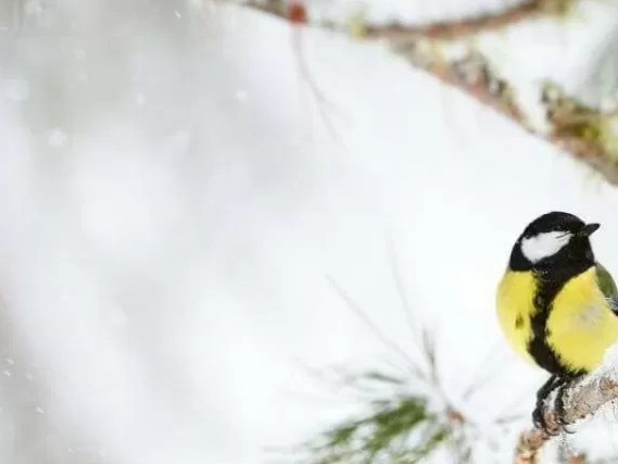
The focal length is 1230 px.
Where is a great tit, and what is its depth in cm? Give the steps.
Position in the image: (559, 303)
Edge pixels: (542, 426), (554, 212)
Size in the image = √((554 − 542)² + (426 − 212)²) = 214 px
Physical size ≈ 10.5 cm
Distance from the camera = focal length × physical size ÷ size in the image = 1230 × 10.5 ÷ 214 = 60.4 cm
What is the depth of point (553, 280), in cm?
60.6
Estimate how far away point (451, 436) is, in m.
0.58
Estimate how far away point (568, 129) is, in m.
0.40
